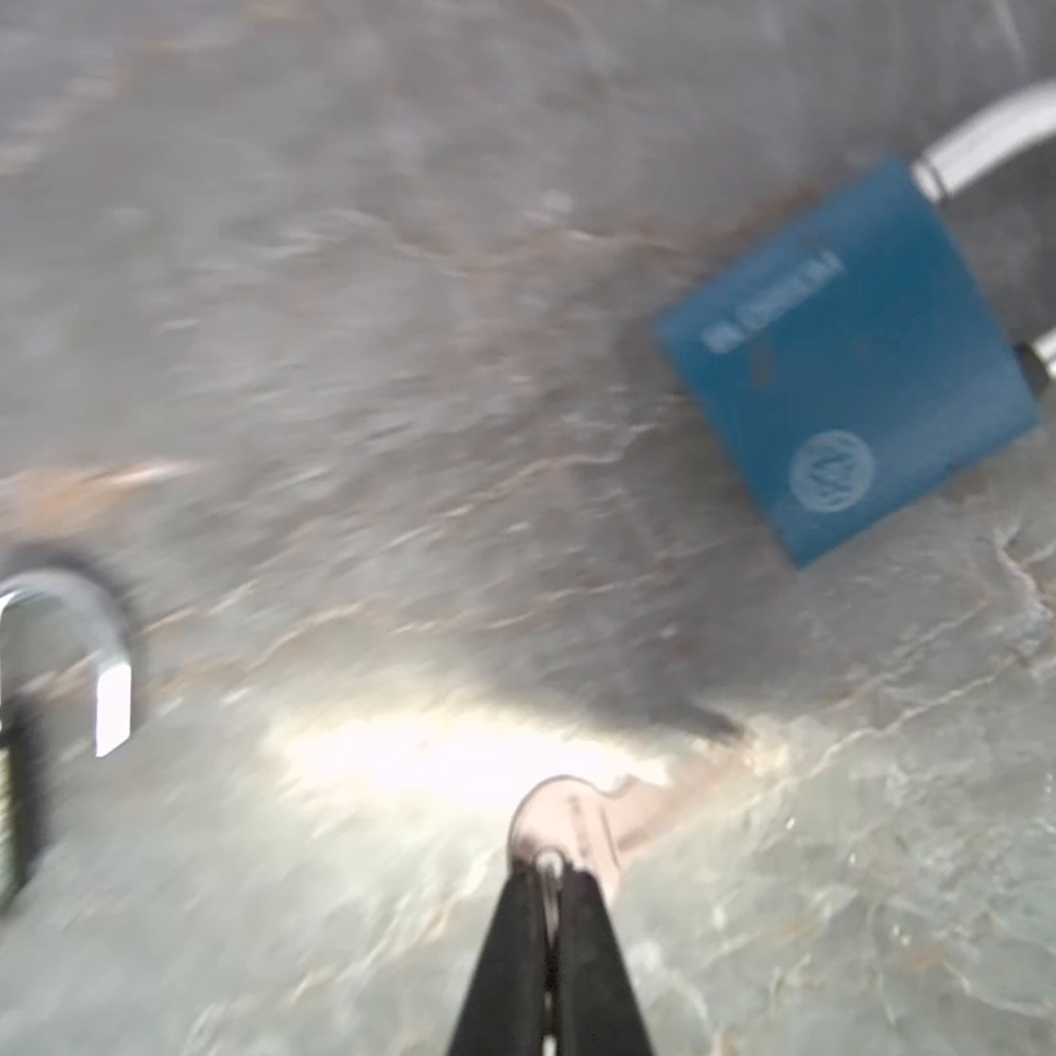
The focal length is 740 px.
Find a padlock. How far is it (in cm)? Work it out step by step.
Position in the image: (857, 376)
Edges: (877, 169), (1034, 426)
Size in pixels = √((1034 - 877)² + (426 - 169)²) = 301 px
Actual size ≈ 3.5 cm
Distance = focal length × actual size / size in pixels = 740 × 3.5 / 301 = 8.6 cm
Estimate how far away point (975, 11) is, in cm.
9.3
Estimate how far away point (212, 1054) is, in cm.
14.7
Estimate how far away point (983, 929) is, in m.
0.120
